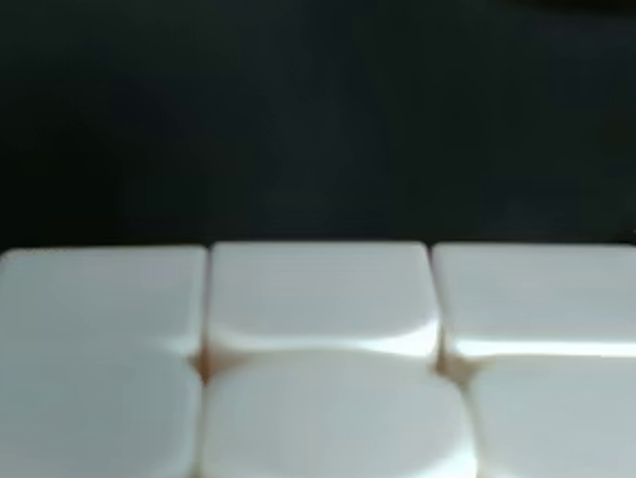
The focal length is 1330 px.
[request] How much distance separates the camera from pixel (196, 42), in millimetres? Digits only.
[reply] 401
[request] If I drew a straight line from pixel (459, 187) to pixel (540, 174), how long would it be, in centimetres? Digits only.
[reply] 4.7
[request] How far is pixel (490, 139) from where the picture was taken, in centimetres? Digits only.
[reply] 49.2
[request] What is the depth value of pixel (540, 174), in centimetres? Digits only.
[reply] 51.1
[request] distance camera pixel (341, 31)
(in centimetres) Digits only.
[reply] 44.3
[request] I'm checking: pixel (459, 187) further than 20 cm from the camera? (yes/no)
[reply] yes
